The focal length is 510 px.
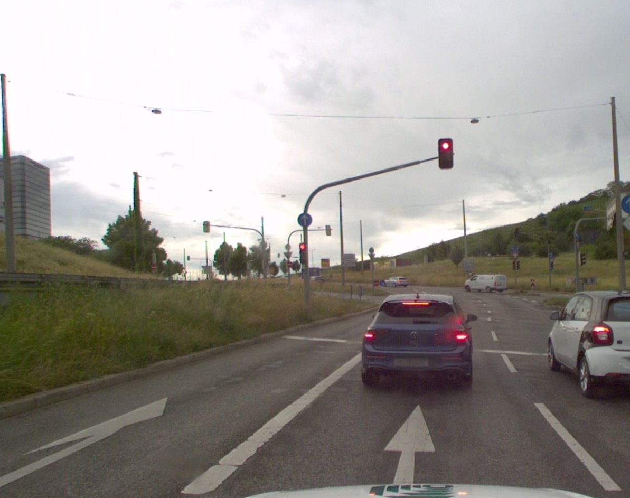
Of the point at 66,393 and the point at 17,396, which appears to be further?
the point at 66,393

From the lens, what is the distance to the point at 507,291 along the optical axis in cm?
4577

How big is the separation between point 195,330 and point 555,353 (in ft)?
26.2

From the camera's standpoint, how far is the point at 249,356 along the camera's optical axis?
1175cm

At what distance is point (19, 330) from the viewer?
8.67 metres

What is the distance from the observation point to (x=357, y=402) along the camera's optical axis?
24.3 feet

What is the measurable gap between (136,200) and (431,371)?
4980 centimetres

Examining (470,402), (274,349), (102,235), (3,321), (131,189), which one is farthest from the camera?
(102,235)

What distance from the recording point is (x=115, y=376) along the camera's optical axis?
882cm

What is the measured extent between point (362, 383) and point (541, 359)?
476cm

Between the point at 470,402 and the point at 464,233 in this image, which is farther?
the point at 464,233

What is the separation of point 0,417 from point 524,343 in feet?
38.2

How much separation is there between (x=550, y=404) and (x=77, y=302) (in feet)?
29.5

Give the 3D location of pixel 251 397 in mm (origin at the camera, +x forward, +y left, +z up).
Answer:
(7442, 843, -2097)

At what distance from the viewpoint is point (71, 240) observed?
7309 cm

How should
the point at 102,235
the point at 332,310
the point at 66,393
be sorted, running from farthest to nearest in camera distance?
the point at 102,235, the point at 332,310, the point at 66,393

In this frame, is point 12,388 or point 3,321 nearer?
point 12,388

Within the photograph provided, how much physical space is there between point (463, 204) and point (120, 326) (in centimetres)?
6348

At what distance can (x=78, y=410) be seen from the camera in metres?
7.04

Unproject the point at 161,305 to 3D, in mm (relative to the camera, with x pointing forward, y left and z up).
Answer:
(12048, 3247, -1274)

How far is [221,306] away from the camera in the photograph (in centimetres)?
1409

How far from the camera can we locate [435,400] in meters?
7.09

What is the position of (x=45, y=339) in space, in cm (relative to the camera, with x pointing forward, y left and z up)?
(872, 405, -142)
